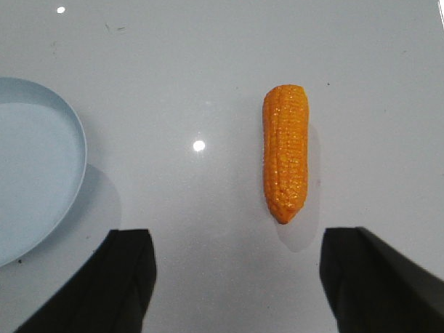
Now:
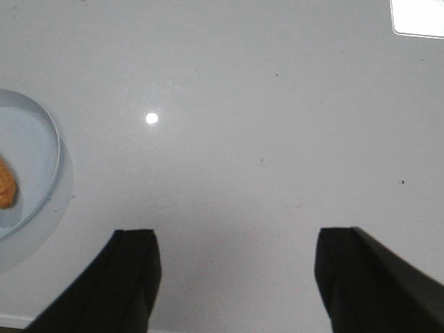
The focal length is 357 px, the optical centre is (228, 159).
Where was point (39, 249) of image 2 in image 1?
hidden
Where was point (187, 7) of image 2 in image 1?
[224, 24]
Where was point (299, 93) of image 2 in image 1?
[357, 101]
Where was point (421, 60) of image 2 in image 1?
out of view
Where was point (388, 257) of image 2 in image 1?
on the gripper
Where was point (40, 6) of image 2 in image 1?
[78, 40]
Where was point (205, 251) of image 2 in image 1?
[258, 294]
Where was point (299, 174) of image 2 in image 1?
[365, 195]
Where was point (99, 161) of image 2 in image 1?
[138, 192]
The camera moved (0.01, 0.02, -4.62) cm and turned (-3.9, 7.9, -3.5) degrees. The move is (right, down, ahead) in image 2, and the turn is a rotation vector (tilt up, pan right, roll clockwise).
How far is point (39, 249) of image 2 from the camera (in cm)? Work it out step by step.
In image 1: hidden, so can't triangulate
Estimated depth ≈ 34.6 cm
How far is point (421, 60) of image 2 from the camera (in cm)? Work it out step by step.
In image 1: out of view, so can't triangulate
Estimated depth ≈ 45.6 cm
